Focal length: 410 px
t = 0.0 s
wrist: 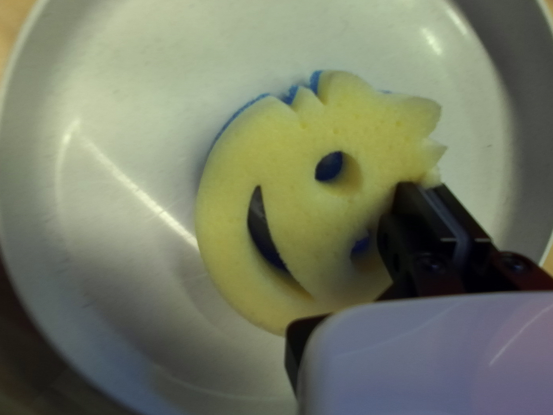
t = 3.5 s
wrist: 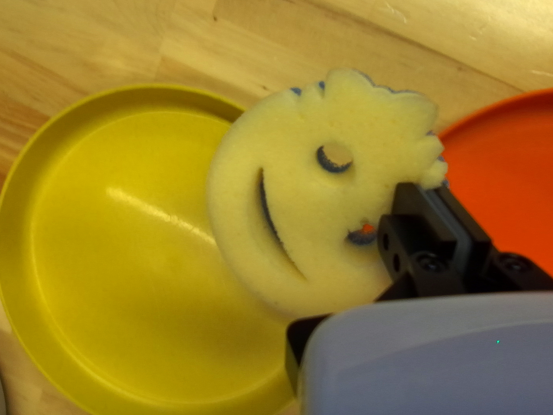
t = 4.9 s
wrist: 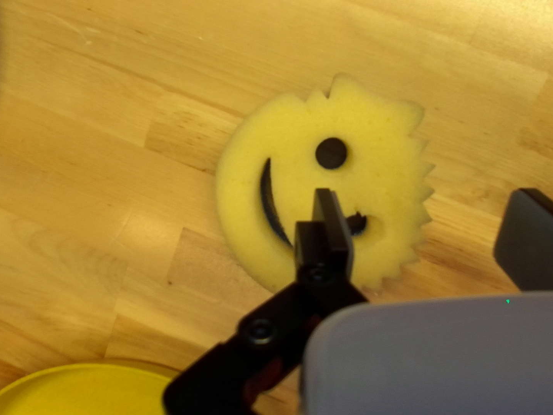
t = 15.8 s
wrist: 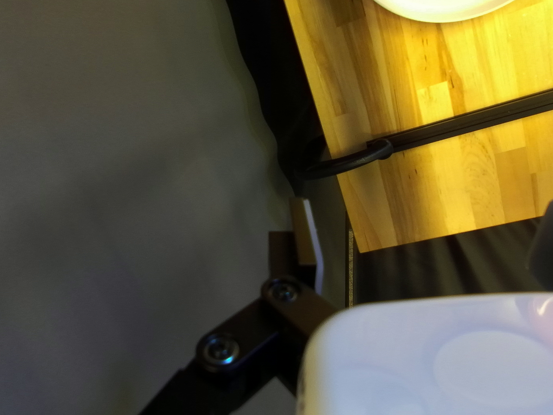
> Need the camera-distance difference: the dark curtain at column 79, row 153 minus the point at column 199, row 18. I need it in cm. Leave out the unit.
-15.9
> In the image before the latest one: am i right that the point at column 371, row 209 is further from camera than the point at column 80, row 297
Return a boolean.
False
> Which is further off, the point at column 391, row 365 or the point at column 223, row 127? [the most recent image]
point at column 223, row 127
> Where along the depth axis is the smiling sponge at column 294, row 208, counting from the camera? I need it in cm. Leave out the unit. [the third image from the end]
16.6
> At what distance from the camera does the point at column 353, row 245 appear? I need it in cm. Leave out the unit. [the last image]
54.9
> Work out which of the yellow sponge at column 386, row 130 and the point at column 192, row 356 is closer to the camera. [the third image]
yellow sponge at column 386, row 130
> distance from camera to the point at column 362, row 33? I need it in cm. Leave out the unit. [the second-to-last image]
20.9
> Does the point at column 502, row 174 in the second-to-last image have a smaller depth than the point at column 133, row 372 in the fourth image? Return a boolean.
True
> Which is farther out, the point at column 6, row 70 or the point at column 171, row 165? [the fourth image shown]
point at column 171, row 165
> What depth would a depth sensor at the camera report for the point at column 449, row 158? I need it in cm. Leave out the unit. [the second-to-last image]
21.7
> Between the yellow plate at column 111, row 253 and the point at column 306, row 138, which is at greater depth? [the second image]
yellow plate at column 111, row 253
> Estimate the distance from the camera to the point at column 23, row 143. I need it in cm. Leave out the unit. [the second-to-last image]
24.2
